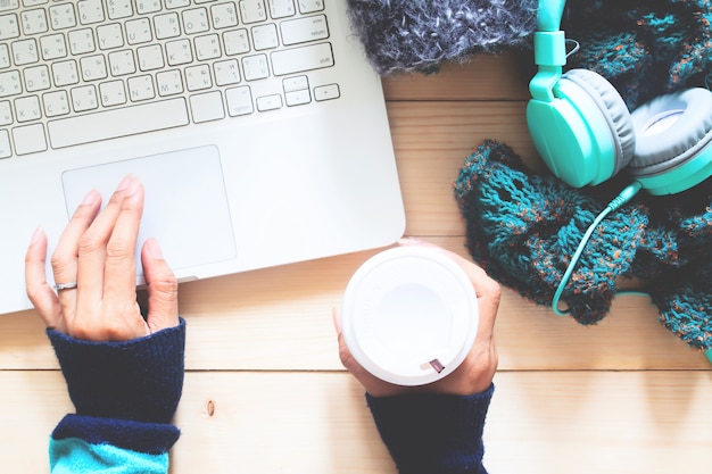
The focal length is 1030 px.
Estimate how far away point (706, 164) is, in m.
0.67
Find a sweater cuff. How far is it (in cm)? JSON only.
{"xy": [124, 374], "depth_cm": 72.2}
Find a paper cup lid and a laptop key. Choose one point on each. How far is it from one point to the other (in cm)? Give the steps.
Paper cup lid: pixel (410, 315), depth: about 63.9 cm
Laptop key: pixel (117, 123), depth: about 72.0 cm
Gap across the image: about 23.7 cm
Depth gap = 72.0 - 63.9 = 8.1 cm
Distance = sqrt(gap across the image^2 + depth gap^2) = sqrt(23.7^2 + 8.1^2) = 25.0 cm
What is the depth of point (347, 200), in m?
0.72
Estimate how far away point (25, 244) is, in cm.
72.7
